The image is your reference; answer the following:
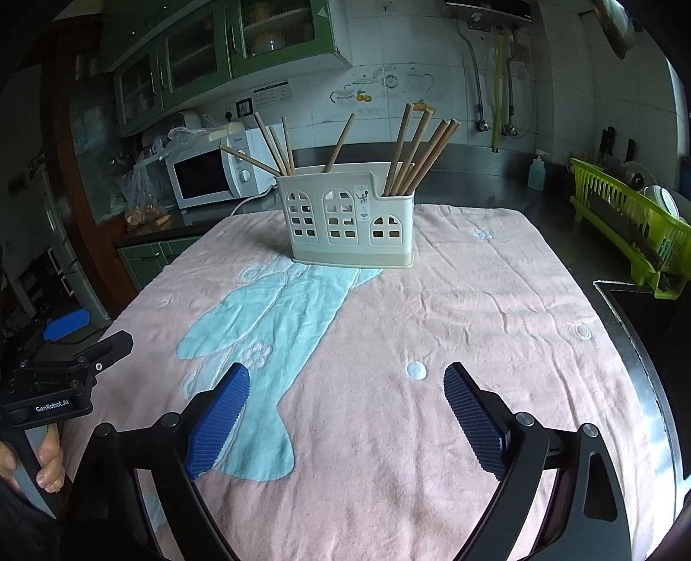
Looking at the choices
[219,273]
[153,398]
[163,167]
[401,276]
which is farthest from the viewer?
[163,167]

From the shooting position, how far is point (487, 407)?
2.76 inches

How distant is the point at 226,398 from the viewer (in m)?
0.08

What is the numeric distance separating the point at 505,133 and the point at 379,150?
55.8 centimetres

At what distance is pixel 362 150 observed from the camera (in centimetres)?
101.1

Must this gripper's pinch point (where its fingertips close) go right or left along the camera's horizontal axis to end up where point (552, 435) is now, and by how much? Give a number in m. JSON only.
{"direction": "right", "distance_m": 0.059}

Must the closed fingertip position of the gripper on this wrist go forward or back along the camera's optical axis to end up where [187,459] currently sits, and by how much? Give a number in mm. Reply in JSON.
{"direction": "back", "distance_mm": 79}

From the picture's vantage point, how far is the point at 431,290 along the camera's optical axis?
1.096ft

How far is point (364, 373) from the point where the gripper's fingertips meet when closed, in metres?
0.13

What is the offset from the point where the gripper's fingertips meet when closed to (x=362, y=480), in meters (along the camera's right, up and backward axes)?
(0.013, -0.105, -0.036)

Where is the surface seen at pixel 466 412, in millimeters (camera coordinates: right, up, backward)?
(44, -43, -81)

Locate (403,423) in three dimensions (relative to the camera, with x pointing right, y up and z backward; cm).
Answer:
(5.0, -10.8, -20.1)

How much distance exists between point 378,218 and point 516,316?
0.717 feet

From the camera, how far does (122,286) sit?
1007 mm

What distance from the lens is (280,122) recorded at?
99.2 centimetres

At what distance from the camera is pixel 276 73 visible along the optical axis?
0.71 m

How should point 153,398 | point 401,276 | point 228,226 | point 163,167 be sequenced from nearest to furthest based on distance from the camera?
1. point 153,398
2. point 401,276
3. point 228,226
4. point 163,167

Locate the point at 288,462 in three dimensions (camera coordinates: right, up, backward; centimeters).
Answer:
(-4.6, -13.7, -18.1)

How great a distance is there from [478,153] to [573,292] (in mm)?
875

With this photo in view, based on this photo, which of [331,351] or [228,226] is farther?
[228,226]

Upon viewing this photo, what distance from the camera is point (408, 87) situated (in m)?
0.81

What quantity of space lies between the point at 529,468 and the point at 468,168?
1176 mm

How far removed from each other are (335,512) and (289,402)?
0.11 metres

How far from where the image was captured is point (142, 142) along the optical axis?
934 mm

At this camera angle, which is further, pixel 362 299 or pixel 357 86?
pixel 357 86

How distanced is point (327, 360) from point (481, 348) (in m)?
0.16
